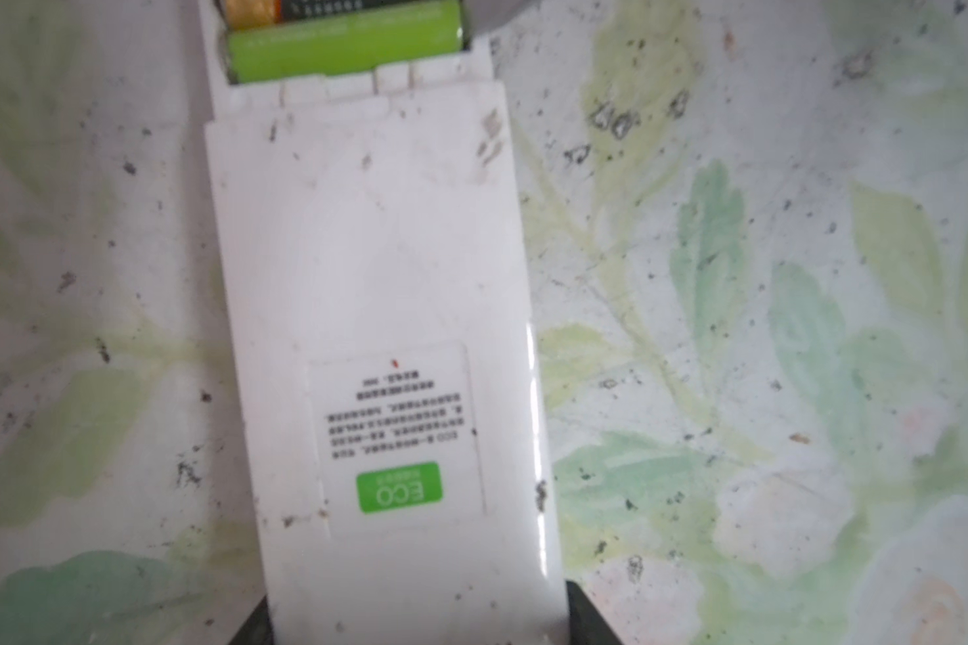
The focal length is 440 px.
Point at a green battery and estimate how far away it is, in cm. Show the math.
Pixel: (362, 40)
Edge pixels: (229, 63), (461, 24)
Size in the image = √((461 - 229)² + (63 - 24)²) = 235 px
Physical size ≈ 4.2 cm
Depth = focal length · physical size / size in the image = 440 · 4.2 / 235 = 7.9 cm
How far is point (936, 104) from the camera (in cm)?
11.7
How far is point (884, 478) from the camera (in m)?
0.128
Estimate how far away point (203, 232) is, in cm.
9.5
